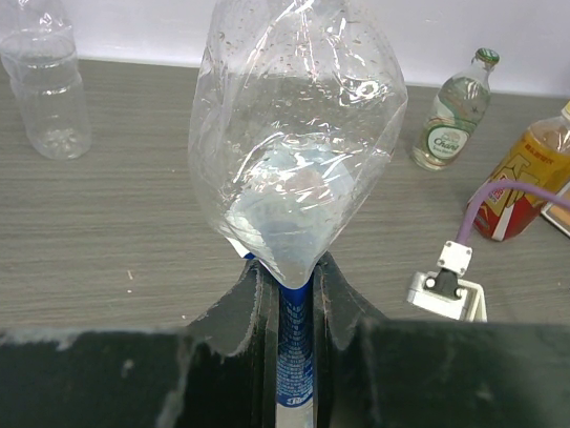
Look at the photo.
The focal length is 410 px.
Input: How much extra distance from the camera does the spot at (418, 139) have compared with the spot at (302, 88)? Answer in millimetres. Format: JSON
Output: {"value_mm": 467}
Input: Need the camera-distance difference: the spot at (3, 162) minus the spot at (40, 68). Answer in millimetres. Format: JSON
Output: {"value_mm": 66}
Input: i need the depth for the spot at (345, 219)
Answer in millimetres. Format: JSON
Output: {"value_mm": 105}
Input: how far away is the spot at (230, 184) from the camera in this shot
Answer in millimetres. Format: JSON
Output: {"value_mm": 98}
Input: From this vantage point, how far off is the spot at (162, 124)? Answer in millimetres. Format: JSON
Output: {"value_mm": 535}
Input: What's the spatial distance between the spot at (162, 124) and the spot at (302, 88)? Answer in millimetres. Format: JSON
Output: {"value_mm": 477}
